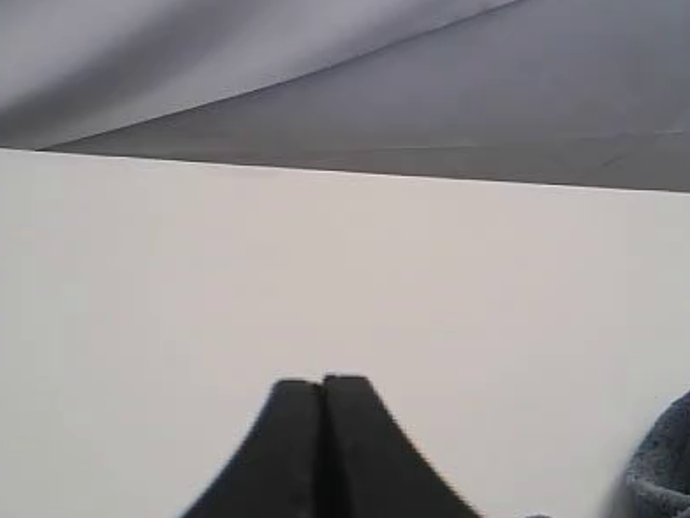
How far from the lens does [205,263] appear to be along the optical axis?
1.791 ft

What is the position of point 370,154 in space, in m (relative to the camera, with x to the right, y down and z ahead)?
(0.032, -0.130, 1.076)

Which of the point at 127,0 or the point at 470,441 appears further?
the point at 127,0

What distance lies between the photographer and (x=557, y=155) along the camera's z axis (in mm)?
1097

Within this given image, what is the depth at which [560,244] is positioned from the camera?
601mm

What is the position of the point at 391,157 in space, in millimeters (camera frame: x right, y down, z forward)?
(58, -127, 1082)

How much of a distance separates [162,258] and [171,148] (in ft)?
1.73

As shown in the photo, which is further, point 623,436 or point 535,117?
point 535,117

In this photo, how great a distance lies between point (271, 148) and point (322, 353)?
0.62m

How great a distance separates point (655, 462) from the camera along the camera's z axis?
0.39 m

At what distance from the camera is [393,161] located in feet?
3.56

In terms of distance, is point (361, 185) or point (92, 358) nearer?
point (92, 358)

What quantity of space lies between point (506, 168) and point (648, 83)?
0.632 feet

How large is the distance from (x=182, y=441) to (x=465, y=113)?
744 mm

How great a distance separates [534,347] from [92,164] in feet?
1.22

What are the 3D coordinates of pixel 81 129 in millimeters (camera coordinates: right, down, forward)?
(-312, -154, 1017)

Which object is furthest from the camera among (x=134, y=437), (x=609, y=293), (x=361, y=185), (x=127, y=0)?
(x=127, y=0)

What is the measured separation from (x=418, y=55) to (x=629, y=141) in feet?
0.96

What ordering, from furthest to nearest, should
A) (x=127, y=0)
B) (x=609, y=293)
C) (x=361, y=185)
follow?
(x=127, y=0), (x=361, y=185), (x=609, y=293)

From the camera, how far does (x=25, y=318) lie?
48.1 centimetres

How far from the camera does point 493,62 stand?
3.385 ft

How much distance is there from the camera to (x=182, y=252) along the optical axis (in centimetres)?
55.5

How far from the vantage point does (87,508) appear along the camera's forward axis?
361 millimetres
